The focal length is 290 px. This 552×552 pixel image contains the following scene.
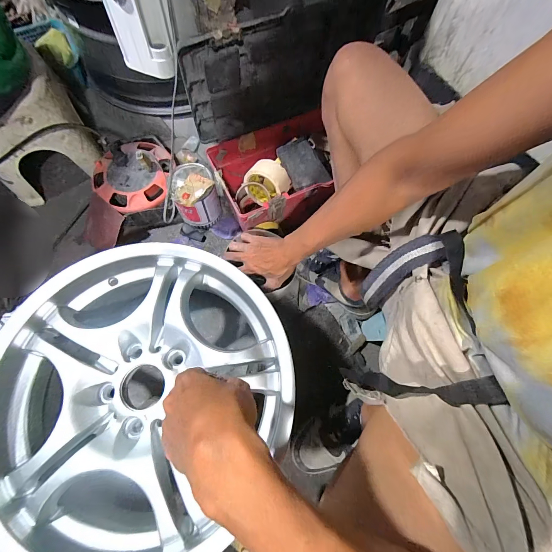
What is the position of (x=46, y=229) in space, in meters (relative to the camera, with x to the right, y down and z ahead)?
(-0.585, -0.120, 0.731)

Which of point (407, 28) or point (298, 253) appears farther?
point (407, 28)

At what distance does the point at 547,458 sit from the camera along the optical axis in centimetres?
27.1

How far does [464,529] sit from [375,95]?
19.55 inches

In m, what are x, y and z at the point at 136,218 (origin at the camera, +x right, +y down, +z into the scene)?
(-0.333, -0.137, 0.682)

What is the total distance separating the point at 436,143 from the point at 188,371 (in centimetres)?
32.6

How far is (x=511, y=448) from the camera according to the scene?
0.276 metres

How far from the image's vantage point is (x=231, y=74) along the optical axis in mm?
534

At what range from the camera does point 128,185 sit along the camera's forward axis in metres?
0.663

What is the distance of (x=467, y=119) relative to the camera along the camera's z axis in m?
0.254

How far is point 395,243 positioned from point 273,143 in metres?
0.413

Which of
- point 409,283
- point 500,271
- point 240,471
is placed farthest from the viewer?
point 409,283

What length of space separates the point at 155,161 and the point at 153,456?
612 millimetres

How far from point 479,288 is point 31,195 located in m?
0.933

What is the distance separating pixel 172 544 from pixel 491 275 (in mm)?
497

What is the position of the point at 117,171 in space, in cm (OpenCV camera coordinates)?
(-36.9, -24.4, 66.6)

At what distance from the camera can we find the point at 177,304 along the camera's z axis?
490 millimetres

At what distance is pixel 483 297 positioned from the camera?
25.8 cm

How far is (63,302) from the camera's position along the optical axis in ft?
1.592

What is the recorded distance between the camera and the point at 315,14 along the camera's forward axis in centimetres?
49.1

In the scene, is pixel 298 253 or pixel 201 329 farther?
pixel 201 329

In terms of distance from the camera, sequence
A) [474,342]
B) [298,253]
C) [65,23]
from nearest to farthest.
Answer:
1. [474,342]
2. [298,253]
3. [65,23]

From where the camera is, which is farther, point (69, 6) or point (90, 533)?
point (69, 6)
